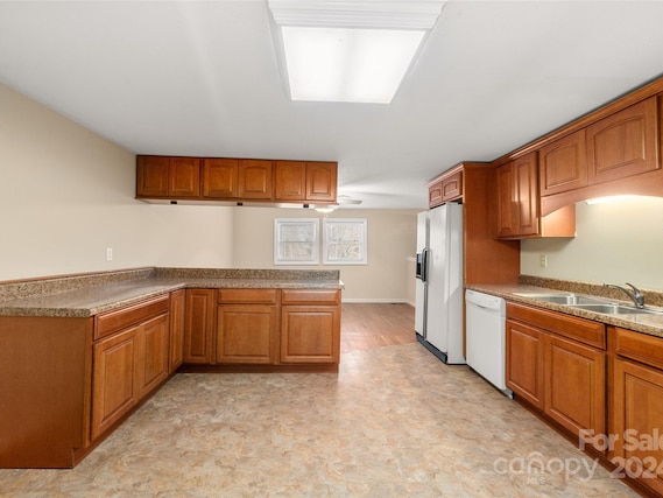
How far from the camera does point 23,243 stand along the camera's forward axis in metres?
2.06

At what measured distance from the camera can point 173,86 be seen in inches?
76.8

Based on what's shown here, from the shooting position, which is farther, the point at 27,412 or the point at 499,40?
the point at 27,412

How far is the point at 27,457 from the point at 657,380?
10.6 ft

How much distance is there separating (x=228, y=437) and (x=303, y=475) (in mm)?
610

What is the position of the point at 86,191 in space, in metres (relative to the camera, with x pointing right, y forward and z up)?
(-1.96, 2.63, 0.46)

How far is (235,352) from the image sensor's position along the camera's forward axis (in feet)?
10.5

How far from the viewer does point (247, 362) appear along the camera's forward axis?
10.5ft

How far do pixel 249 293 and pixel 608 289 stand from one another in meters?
2.91

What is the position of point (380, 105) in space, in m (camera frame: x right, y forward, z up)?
(0.32, 2.19, 0.94)

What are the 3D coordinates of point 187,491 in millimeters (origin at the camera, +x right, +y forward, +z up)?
(-720, 1636, -1206)

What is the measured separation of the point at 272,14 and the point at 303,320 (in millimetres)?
2508

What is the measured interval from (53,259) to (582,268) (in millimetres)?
4046

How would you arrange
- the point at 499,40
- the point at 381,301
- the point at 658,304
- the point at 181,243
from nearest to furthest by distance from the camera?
the point at 499,40 < the point at 658,304 < the point at 181,243 < the point at 381,301

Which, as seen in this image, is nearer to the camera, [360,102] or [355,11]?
[355,11]

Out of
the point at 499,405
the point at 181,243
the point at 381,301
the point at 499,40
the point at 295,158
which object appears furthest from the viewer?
the point at 381,301

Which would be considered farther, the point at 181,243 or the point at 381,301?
the point at 381,301

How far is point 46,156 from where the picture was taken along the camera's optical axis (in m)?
2.20

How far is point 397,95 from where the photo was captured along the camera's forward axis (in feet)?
6.62

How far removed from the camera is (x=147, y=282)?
3118mm

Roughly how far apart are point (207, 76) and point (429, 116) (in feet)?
4.79

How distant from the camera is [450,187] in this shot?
3824 millimetres

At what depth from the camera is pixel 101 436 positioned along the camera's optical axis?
6.70 ft
